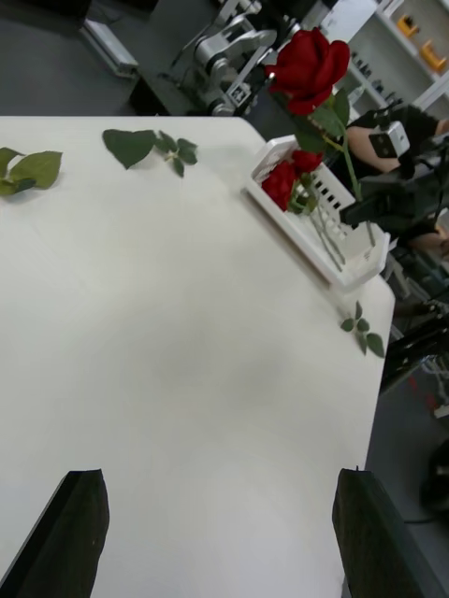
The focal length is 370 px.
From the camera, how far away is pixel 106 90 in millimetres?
2186

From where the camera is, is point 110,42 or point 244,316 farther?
point 110,42

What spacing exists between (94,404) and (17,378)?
73mm

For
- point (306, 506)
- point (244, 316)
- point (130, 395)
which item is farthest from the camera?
point (244, 316)

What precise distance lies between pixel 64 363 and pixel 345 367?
52.2 centimetres

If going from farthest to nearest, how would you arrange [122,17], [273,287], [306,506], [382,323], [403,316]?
[122,17], [403,316], [382,323], [273,287], [306,506]

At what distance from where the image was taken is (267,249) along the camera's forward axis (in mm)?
756

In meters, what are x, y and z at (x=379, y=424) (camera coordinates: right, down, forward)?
(0.925, 0.742, 2.151)

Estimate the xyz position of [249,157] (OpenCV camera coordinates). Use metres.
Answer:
(0.071, -0.377, 0.971)

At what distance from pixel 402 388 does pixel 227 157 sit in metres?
2.359

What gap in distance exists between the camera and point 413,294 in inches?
146.03

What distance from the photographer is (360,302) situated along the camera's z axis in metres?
0.921

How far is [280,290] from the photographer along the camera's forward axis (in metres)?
0.702

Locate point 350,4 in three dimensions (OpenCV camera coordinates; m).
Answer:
(0.880, -2.039, 2.498)

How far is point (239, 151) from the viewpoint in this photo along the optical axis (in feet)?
3.128

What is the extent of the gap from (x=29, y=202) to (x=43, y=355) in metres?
0.202

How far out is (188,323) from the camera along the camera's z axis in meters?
0.498

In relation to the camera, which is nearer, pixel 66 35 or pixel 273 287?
pixel 273 287

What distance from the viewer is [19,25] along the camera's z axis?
1.978 metres

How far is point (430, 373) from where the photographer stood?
3.058 metres

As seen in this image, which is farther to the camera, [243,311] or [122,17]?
[122,17]

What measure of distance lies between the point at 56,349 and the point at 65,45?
8.256 feet

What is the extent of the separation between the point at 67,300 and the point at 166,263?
0.171 meters
